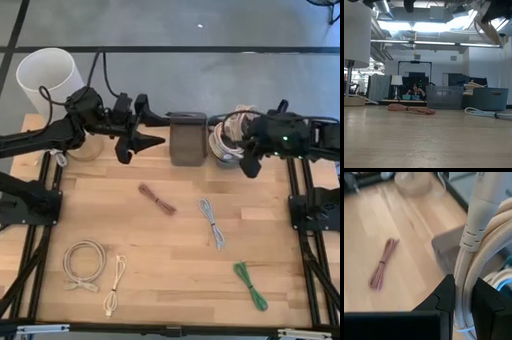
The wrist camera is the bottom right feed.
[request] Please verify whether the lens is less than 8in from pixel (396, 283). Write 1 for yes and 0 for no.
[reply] 0
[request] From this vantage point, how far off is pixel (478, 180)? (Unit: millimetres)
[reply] Maybe 69mm.
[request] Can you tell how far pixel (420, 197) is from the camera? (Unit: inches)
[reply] About 22.9in.
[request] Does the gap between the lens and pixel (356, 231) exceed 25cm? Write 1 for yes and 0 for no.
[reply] 1
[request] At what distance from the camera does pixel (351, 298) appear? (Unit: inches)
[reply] It's about 16.1in away.
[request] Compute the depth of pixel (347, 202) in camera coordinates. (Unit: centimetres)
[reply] It's about 59.1cm away.
